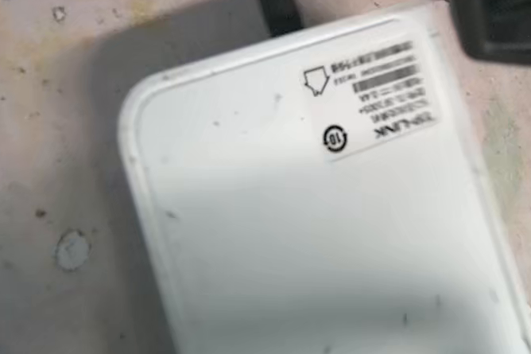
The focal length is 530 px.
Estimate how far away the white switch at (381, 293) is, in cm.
10.6
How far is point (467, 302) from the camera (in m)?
0.11
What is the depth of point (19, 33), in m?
0.11
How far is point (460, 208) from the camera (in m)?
0.11
